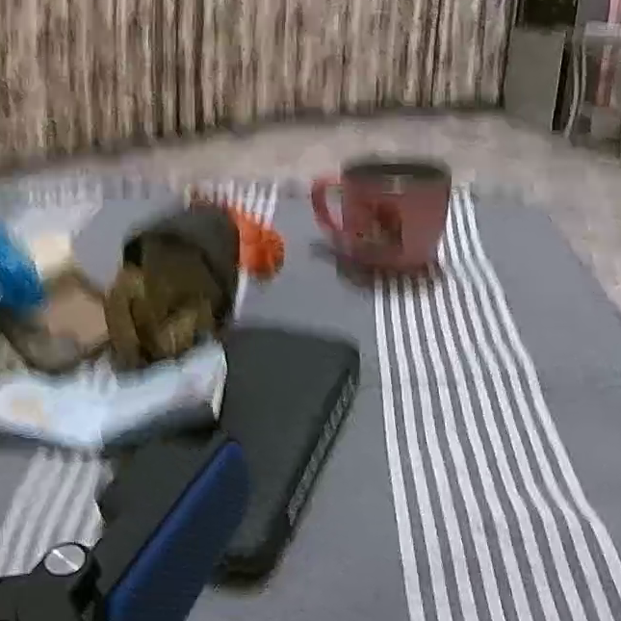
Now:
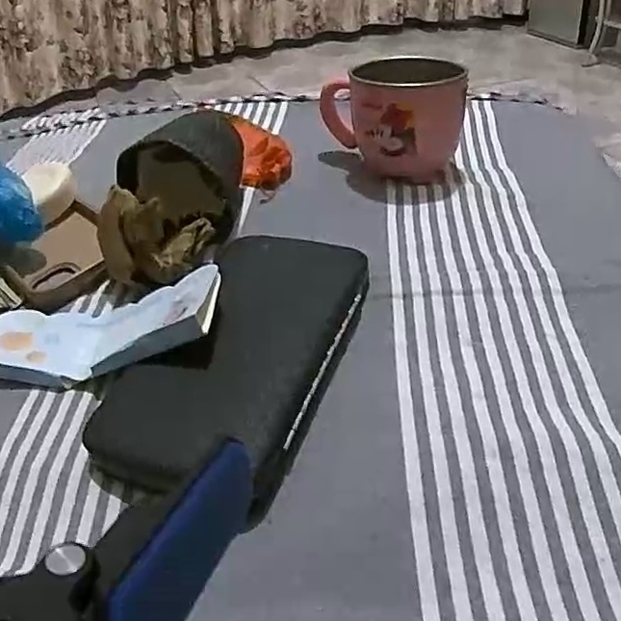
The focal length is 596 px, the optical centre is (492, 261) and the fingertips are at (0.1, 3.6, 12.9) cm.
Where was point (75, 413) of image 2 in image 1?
[86, 480]
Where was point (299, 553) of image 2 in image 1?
[304, 612]
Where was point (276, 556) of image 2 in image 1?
[282, 616]
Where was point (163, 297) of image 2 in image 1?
[170, 378]
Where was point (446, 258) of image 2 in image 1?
[431, 350]
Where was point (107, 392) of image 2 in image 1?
[119, 468]
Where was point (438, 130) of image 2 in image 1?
[423, 229]
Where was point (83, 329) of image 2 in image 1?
[92, 405]
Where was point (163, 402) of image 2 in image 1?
[172, 470]
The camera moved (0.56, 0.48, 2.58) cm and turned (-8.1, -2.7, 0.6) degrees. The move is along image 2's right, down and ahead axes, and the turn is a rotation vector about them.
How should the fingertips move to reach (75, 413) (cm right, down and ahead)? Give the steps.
In image 1: (86, 480)
Lens distortion: large, but it has little effect on this depth
Without the rotation = (86, 480) rotated by (8.1, 2.7, -0.6) degrees = (143, 387)
Parallax in x = 143 − 75 = 68 px
Pixels from centre = 143 − 492 = -349 px
Depth = (focal length × move right − pixels from centre × move ahead) / parallax = (596 × 0.56 − (-349) × 2.58) / 68 = (333.76 − (-900.42)) / 68 = 1234.18 / 68 = 18.1 cm
Right of the camera ≈ -16.0 cm
Down from the camera ≈ 5.8 cm
From the fingertips = (right, down, depth) − fingertips = (-16.0, 5.8, 18.1) − (0.1, 3.6, 12.9) = (-16.1, 2.2, 5.2) cm
Between the fingers? no
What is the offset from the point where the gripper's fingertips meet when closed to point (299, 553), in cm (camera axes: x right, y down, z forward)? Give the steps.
In image 1: (304, 612)
Lens distortion: too large to triangulate
Depth ≈ 16.7 cm
Right of the camera ≈ -6.2 cm
Down from the camera ≈ 9.4 cm
From the fingertips = (right, down, depth) − fingertips = (-6.2, 9.4, 16.7) − (0.1, 3.6, 12.9) = (-6.3, 5.8, 3.8) cm
Between the fingers? no
